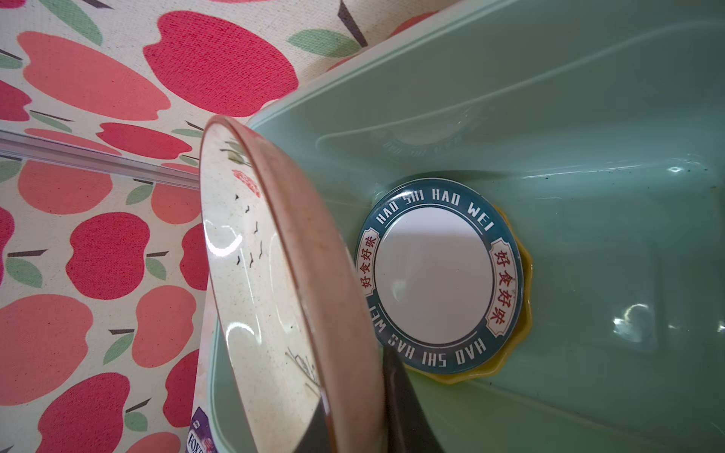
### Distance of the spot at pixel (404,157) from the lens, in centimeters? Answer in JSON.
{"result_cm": 24.2}

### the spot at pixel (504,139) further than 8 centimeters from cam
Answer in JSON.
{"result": true}

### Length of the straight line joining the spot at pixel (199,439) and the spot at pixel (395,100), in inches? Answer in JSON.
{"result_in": 30.5}

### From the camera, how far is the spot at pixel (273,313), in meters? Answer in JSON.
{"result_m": 0.169}

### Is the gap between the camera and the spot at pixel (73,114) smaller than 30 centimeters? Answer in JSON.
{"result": false}

